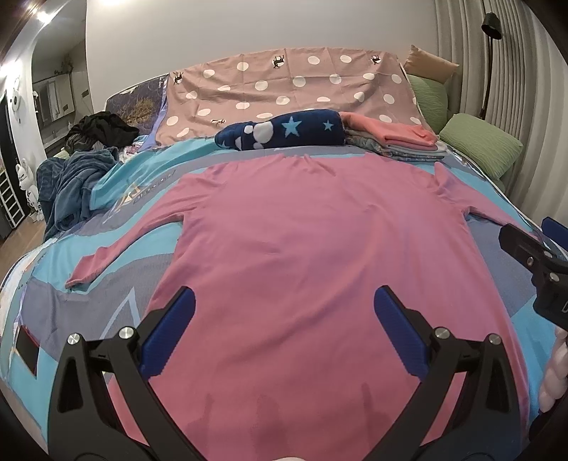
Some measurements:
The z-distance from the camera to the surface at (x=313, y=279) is 19.6 cm.
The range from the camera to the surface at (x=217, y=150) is 64.7 cm.
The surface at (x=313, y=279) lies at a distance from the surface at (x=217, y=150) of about 58.7 cm.
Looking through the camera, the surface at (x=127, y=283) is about 20.7 cm away.
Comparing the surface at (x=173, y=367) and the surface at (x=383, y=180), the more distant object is the surface at (x=383, y=180).
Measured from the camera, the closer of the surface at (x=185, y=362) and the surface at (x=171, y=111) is the surface at (x=185, y=362).
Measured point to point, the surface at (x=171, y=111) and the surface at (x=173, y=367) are 124.2 cm apart.
